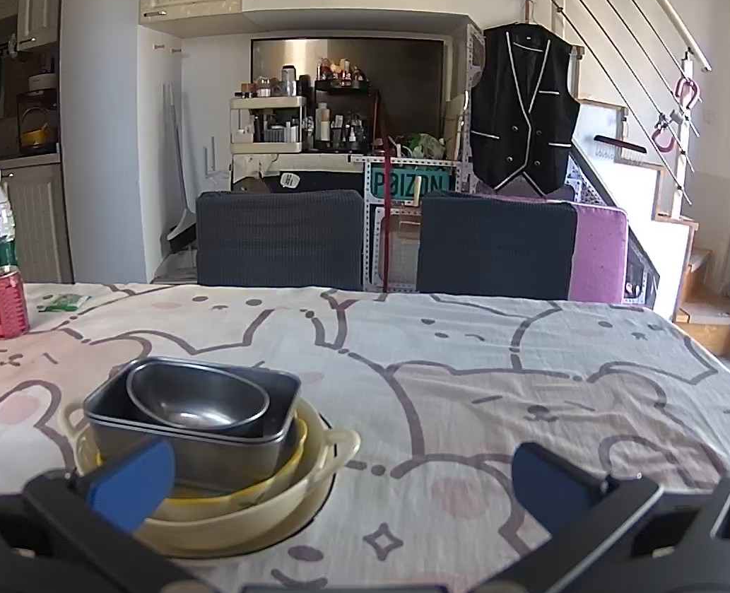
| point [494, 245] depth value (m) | 1.25 |
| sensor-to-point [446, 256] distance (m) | 1.28 |
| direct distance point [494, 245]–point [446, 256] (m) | 0.12 |
